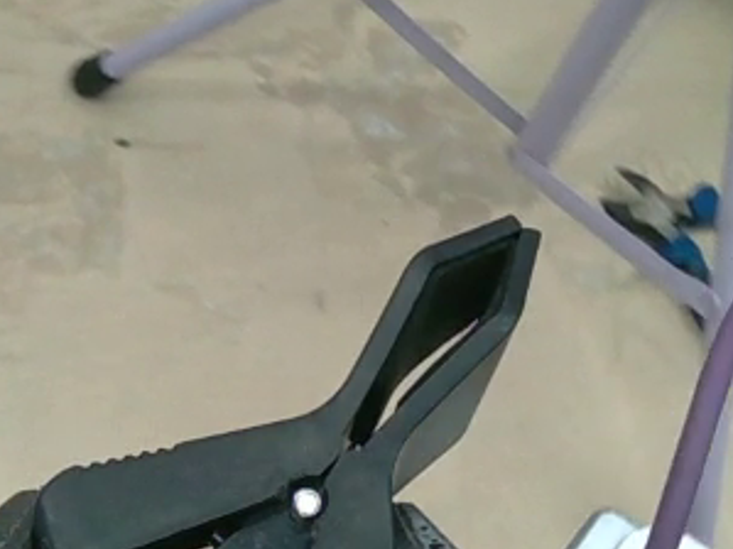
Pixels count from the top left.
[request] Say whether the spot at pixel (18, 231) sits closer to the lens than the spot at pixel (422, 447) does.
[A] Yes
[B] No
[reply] B
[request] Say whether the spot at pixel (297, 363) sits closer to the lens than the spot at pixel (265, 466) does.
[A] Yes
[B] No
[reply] B
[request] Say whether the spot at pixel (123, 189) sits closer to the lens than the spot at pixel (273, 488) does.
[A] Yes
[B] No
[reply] B
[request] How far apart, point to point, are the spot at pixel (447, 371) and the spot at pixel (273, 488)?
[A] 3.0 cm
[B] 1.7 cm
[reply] A
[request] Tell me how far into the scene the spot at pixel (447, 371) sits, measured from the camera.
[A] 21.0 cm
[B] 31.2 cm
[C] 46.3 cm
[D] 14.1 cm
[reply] D
